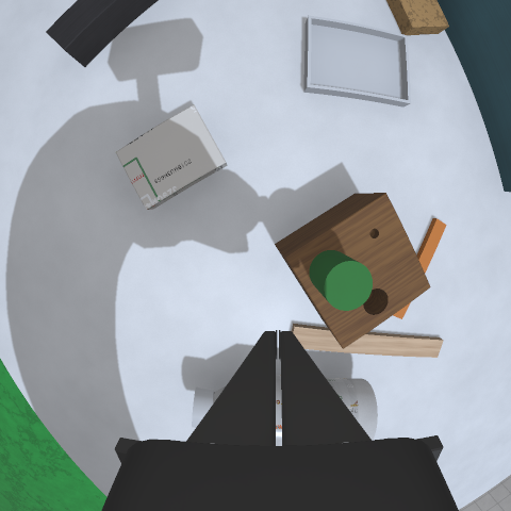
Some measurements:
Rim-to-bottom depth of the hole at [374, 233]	0.6 cm
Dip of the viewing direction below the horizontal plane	79°
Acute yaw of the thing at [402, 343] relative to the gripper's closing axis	11°
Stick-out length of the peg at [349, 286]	3.2 cm
